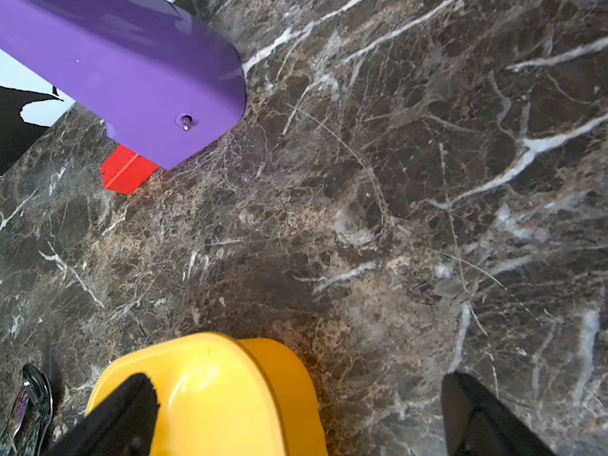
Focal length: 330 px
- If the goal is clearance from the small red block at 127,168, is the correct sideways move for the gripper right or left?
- right
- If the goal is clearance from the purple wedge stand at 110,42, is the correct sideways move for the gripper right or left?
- right
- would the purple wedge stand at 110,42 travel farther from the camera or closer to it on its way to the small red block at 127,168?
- farther
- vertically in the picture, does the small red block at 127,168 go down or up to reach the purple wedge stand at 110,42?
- up
